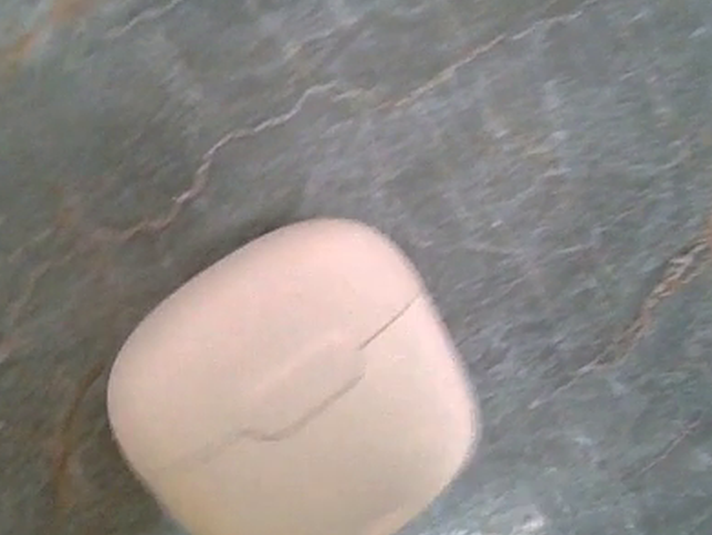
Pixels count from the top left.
Is the white case at pixel (293, 400) less than 50 millimetres from the camera? Format: JSON
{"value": false}
Depth reading at the spot at pixel (114, 393)? (Unit: millimetres) Format: JSON
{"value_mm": 84}
Find the real distance, not the image one, between the spot at pixel (649, 110) and the white case at pixel (293, 400). (Unit: millimetres) Format: JSON
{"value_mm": 83}
How far away from the viewer does the spot at pixel (214, 504) sit? (Unit: millimetres) Format: JSON
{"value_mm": 87}
Which one is less deep in the scene, the spot at pixel (46, 448) or the spot at pixel (649, 110)? Format: JSON
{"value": "spot at pixel (46, 448)"}
Compute the depth of the spot at pixel (218, 472) in camera coordinates. (Unit: millimetres) Format: JSON
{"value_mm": 86}
please estimate depth for the spot at pixel (53, 181)
(Unit: millimetres) Format: JSON
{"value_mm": 95}
